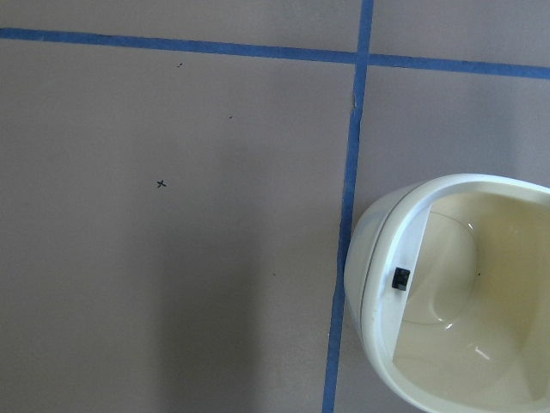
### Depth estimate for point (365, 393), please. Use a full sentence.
In this image, the depth of point (365, 393) is roughly 352 millimeters.

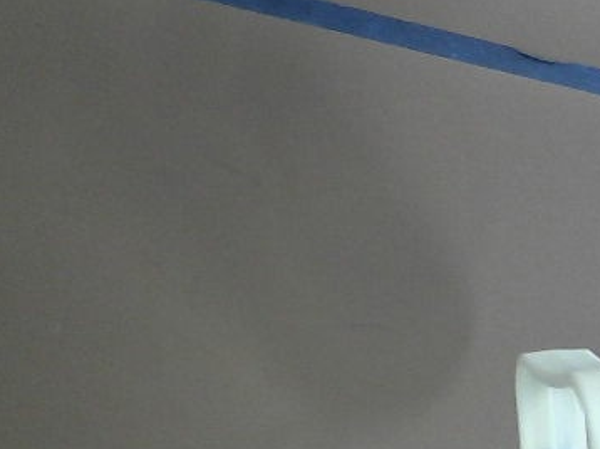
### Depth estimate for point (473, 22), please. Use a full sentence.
In this image, the depth of point (473, 22) is roughly 303 millimeters.

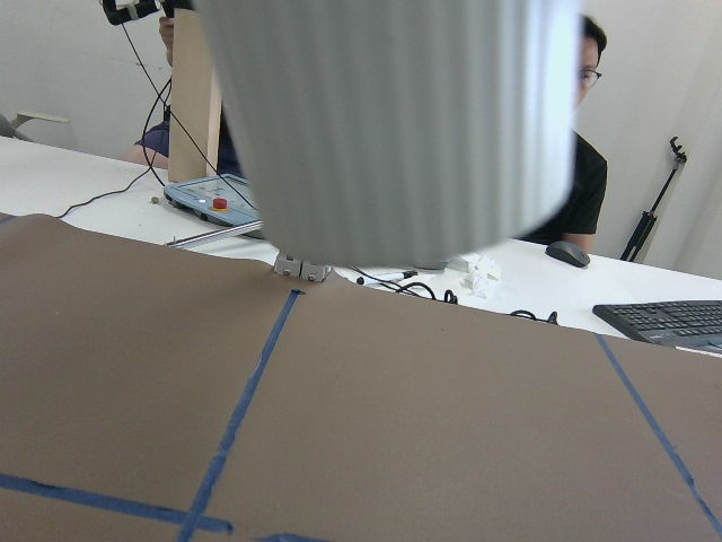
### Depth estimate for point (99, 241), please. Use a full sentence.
In this image, the depth of point (99, 241) is roughly 681 millimeters.

